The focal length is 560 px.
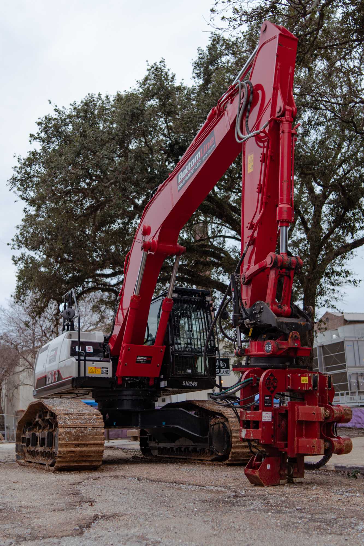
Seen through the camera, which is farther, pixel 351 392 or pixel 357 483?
pixel 351 392

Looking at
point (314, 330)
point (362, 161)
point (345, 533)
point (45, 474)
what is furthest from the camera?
point (314, 330)

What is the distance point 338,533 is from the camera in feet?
13.0

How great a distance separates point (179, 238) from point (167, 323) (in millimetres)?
7807

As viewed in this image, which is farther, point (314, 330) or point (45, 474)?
point (314, 330)

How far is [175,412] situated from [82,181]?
887cm

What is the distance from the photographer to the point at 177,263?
923cm

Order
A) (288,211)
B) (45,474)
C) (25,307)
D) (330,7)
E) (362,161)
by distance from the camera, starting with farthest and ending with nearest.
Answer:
1. (25,307)
2. (362,161)
3. (330,7)
4. (45,474)
5. (288,211)

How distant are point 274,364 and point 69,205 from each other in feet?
40.5

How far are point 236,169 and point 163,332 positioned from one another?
763 cm

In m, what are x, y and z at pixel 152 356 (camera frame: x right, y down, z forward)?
(-0.52, 1.44, 9.73)

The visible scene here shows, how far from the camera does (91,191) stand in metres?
16.5

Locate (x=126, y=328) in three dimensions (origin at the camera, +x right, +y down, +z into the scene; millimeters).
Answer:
(-955, 938, 9594)

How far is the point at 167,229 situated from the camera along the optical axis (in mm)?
9086

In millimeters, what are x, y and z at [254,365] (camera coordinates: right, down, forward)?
(770, 994, 6012)

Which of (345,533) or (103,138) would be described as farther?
(103,138)

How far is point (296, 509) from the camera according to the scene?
4699 millimetres

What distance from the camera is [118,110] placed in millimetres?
16344

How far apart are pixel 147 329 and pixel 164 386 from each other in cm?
107

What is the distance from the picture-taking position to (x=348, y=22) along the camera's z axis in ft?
40.0

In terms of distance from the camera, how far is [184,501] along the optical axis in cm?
532

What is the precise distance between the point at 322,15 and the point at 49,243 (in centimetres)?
1007

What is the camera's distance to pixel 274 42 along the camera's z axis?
22.5ft
